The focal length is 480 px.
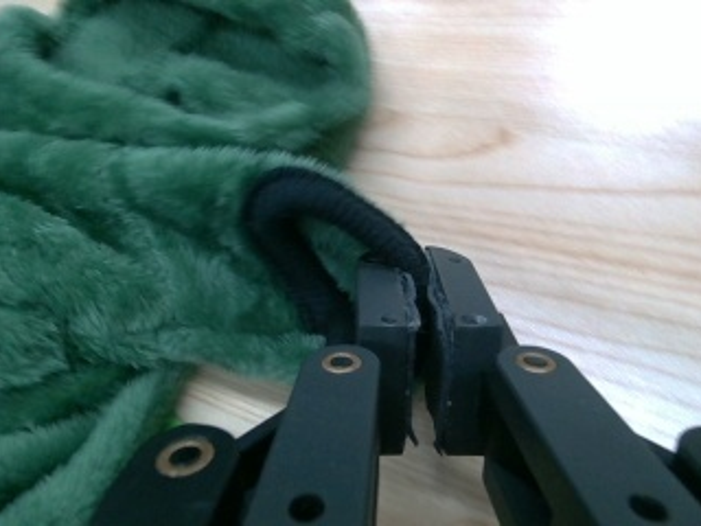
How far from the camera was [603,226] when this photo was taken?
11.5 cm

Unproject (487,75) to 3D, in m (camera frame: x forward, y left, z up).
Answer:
(0.144, -0.042, 0.058)

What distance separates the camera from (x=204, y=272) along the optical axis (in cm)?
10.1

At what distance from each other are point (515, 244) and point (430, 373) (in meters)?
0.049

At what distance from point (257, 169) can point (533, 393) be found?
6.7 centimetres

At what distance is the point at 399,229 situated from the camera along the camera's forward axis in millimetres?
91

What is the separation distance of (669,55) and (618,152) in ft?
0.128

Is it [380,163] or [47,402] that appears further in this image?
[380,163]

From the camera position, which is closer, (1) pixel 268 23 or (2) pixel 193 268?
(2) pixel 193 268

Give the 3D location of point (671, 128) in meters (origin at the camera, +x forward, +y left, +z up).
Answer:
(0.123, -0.086, 0.036)

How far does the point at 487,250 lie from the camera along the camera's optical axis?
0.388 feet

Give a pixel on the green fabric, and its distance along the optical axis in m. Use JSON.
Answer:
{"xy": [73, 220], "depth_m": 0.110}

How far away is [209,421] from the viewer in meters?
0.095

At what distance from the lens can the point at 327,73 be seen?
128 millimetres

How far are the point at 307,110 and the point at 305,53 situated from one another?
20 millimetres

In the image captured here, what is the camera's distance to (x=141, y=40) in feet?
0.540

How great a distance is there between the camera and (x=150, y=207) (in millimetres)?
104
